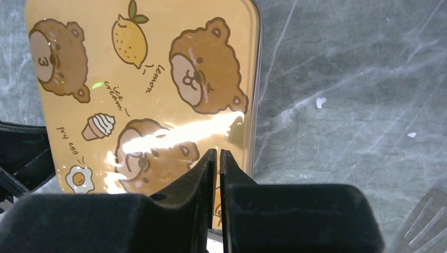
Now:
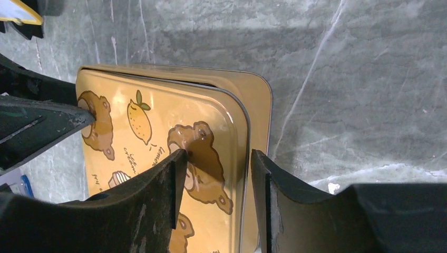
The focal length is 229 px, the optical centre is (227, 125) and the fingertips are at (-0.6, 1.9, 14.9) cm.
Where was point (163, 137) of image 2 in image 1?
[164, 52]
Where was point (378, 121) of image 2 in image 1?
[354, 34]
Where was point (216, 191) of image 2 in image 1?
[230, 92]
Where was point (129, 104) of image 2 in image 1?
[117, 21]
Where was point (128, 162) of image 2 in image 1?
[111, 98]
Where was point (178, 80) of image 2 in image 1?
out of view
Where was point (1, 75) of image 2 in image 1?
out of view
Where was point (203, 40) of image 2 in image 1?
out of view
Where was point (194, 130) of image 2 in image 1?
[207, 31]
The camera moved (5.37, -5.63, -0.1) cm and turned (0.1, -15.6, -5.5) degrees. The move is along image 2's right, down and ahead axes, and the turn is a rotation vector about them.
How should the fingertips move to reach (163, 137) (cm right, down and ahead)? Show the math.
Match in image 1: (164, 52)
Lens distortion: small
Corrected for the turn = (164, 52) rotated by (-0.1, 15.6, 5.5) degrees = (235, 52)
Shift in y = 52 − 137 = -85 px
Pixels from centre = 52 − 125 = -73 px
Depth = (focal length × move down − pixels from centre × move ahead) ÷ shift = (229 × (-5.63) − (-73) × (-0.1)) ÷ (-85) = (-1289.27 − 7.3) ÷ (-85) = -1296.57 ÷ (-85) = 15.3 cm
Right of the camera = (x − centre x) × depth ÷ focal length = (163 − 227) × 15.3 ÷ 229 = -4.3 cm
Down from the camera = (y − centre y) × depth ÷ focal length = (137 − 125) × 15.3 ÷ 229 = 0.8 cm
From the fingertips = (right, down, depth) − fingertips = (-4.3, 0.8, 15.3) − (-0.6, 1.9, 14.9) = (-3.7, -1.1, 0.4) cm
Between the fingers? maybe
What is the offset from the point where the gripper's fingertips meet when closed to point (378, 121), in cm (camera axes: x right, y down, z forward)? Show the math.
Match in image 1: (354, 34)
Lens distortion: small
Corrected for the turn = (354, 34) rotated by (-0.1, 15.6, 5.5) degrees = (464, 32)
Shift in y = 32 − 121 = -89 px
Pixels from centre = 32 − 125 = -93 px
Depth = (focal length × move down − pixels from centre × move ahead) ÷ shift = (229 × (-5.63) − (-93) × (-0.1)) ÷ (-89) = (-1289.27 − 9.3) ÷ (-89) = -1298.57 ÷ (-89) = 14.6 cm
Right of the camera = (x − centre x) × depth ÷ focal length = (378 − 227) × 14.6 ÷ 229 = 9.6 cm
Down from the camera = (y − centre y) × depth ÷ focal length = (121 − 125) × 14.6 ÷ 229 = -0.3 cm
From the fingertips = (right, down, depth) − fingertips = (9.6, -0.3, 14.6) − (-0.6, 1.9, 14.9) = (10.2, -2.2, -0.3) cm
Between the fingers? no
